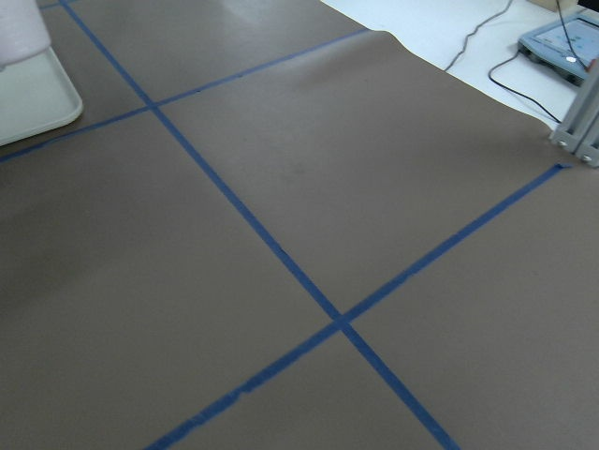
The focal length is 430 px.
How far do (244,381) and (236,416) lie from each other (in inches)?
1.08

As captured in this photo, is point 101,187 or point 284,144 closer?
point 101,187

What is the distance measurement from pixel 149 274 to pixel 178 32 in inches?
19.34

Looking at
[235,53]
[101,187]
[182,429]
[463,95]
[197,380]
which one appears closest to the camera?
[182,429]

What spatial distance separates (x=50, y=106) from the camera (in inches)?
22.95

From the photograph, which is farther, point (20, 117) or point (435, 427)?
point (20, 117)

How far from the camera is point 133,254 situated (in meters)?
0.426

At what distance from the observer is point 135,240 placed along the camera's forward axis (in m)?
0.438

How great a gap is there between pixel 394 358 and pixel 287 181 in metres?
0.231

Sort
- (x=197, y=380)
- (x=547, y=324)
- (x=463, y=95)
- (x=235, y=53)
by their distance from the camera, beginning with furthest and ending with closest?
(x=235, y=53), (x=463, y=95), (x=547, y=324), (x=197, y=380)

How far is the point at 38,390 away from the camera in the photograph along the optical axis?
13.30 inches

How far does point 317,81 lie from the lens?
636 mm

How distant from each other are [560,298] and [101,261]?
1.428 feet

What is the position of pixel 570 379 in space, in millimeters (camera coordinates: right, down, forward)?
(219, 126, 350)

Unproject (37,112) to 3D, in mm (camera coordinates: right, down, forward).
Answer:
(-348, -146, 571)

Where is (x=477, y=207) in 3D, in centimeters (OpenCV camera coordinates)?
(19.4, -1.7, 47.3)

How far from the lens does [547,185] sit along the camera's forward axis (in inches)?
19.59

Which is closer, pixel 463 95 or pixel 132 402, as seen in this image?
pixel 132 402

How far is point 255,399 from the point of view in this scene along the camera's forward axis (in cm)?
33.6

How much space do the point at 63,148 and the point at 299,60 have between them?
0.361 meters

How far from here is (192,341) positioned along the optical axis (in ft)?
1.204

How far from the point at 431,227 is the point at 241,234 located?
0.199 meters

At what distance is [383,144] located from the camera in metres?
0.542
